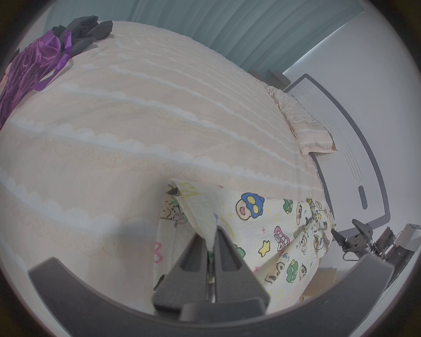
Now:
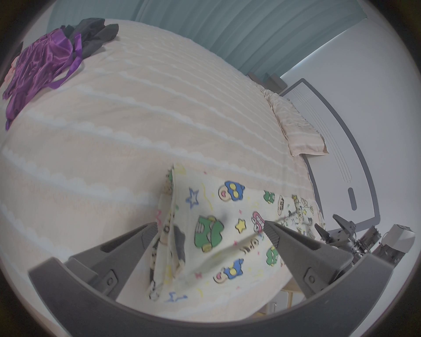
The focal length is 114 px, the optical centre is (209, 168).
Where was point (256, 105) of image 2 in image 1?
[263, 102]
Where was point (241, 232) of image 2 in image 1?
[263, 255]
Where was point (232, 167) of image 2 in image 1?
[248, 174]
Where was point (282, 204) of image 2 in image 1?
[301, 211]
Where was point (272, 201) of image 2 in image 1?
[290, 209]
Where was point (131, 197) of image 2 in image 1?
[118, 226]
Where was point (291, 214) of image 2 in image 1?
[308, 221]
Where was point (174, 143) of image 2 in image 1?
[175, 147]
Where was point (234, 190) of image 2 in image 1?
[254, 204]
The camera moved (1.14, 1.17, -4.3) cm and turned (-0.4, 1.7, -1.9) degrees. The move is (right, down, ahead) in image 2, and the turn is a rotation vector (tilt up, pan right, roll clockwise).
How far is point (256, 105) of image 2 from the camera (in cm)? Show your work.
In image 1: (263, 102)
Lens distortion: too large to triangulate
Depth by eye: about 53.7 cm
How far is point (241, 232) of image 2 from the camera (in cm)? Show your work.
In image 1: (263, 255)
Lens distortion: too large to triangulate
Depth by eye: about 16.2 cm
